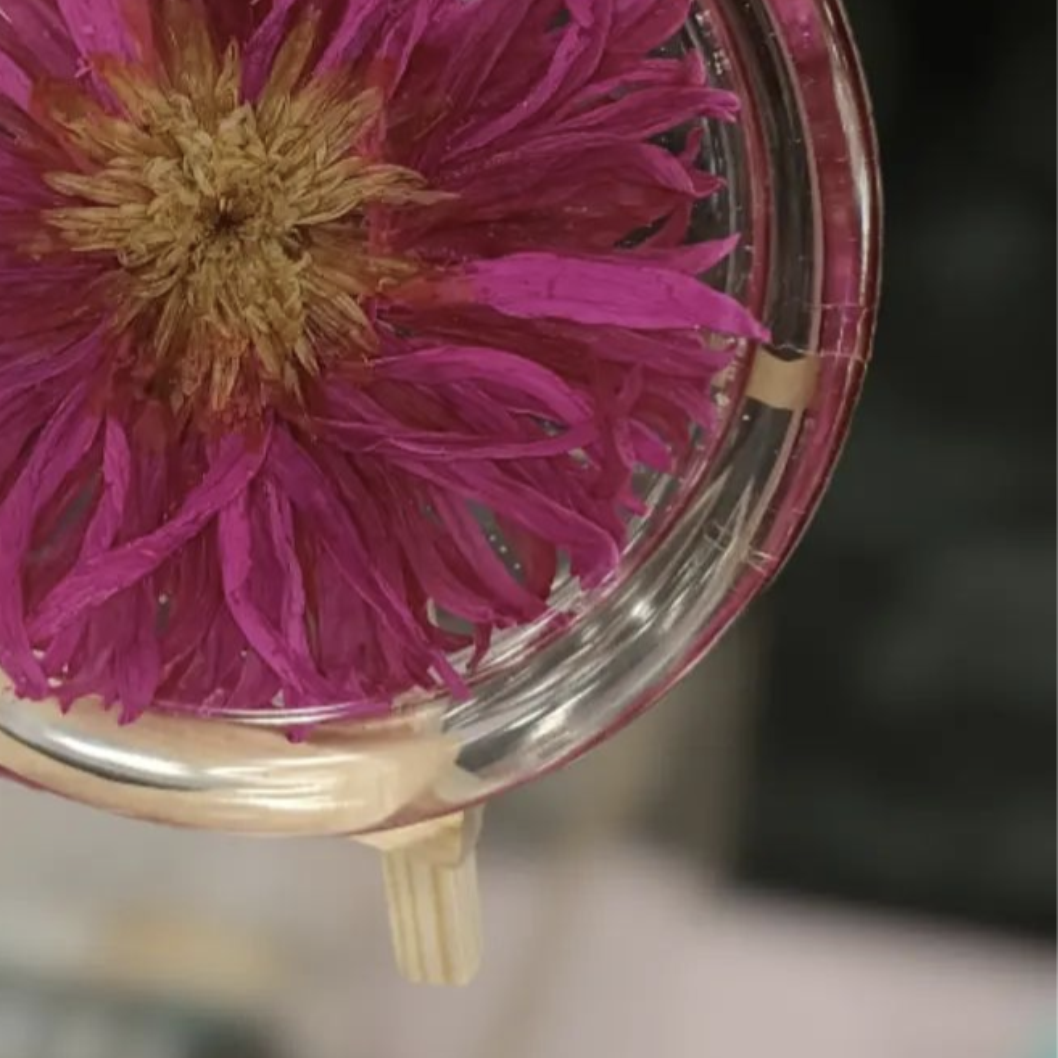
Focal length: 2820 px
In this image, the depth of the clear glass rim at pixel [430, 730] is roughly 22 cm.
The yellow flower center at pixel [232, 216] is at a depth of 21 cm.
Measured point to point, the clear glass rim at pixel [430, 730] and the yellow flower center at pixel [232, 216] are 4 cm apart.
